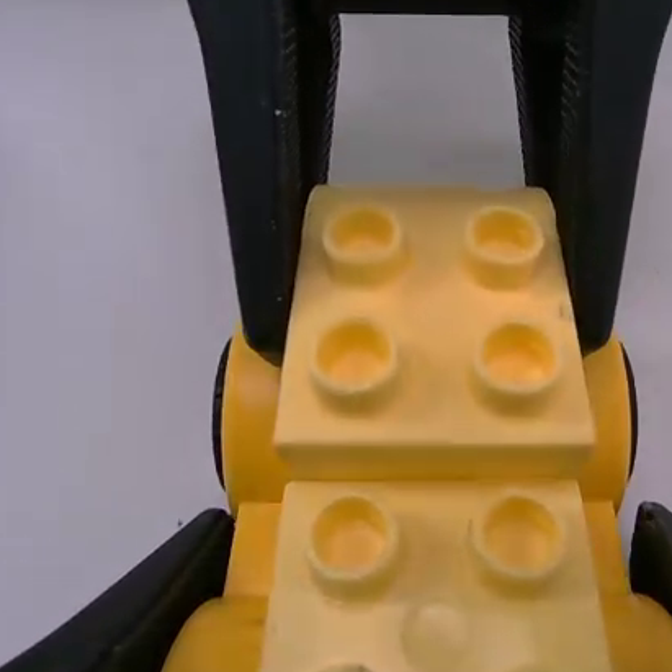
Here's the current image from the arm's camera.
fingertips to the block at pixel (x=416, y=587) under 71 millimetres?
yes
